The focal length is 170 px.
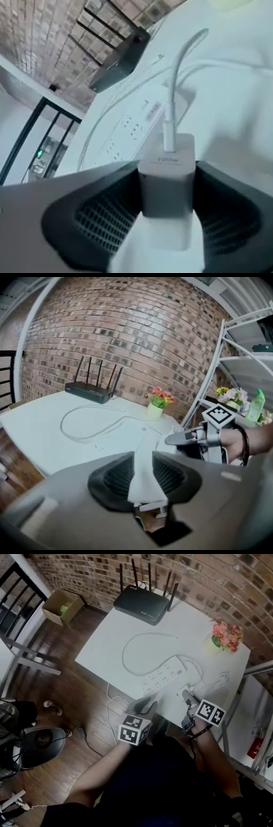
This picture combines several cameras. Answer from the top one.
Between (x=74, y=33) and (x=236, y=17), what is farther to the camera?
(x=74, y=33)

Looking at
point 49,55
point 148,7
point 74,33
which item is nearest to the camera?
point 148,7

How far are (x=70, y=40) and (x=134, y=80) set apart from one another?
666 millimetres

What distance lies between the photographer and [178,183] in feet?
0.301

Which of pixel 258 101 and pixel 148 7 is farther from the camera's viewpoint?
pixel 148 7

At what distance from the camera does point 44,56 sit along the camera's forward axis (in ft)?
3.750

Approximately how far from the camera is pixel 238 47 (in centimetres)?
14.9

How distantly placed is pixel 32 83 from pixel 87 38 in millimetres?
1002

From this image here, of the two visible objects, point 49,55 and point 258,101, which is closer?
point 258,101

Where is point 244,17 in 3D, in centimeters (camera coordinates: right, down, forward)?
(14.0, -15.0, 15.4)

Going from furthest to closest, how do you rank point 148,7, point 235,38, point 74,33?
point 74,33
point 148,7
point 235,38

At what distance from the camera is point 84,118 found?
1.951 ft

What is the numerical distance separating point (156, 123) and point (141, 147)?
31mm

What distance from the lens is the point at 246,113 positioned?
0.398 ft

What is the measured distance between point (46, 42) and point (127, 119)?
103.8 centimetres

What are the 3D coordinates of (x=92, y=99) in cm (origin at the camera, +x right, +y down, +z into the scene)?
(-41.3, -32.7, 157.1)

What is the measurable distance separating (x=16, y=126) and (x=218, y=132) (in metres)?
4.816

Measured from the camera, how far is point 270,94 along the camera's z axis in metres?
0.106

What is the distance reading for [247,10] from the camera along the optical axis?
0.496 feet

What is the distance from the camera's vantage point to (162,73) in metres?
0.279

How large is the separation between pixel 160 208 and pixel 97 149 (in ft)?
0.908

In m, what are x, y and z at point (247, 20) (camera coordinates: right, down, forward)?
(0.138, -0.139, 0.148)

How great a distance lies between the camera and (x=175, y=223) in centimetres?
10.4
